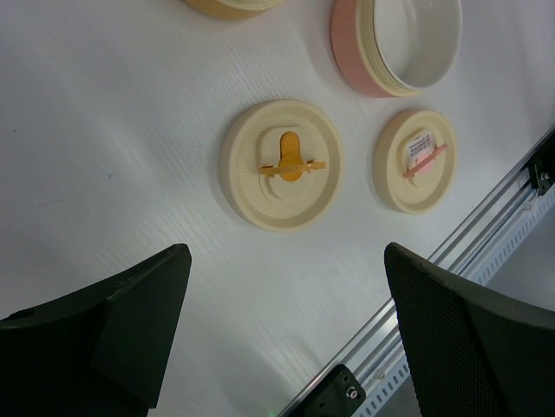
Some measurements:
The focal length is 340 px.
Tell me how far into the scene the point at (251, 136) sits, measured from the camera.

approximately 27.4 centimetres

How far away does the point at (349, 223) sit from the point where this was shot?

approximately 36.0 centimetres

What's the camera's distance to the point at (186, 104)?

approximately 25.6 centimetres

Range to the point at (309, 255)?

approximately 34.2 centimetres

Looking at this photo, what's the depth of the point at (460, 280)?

approximately 10.0 centimetres

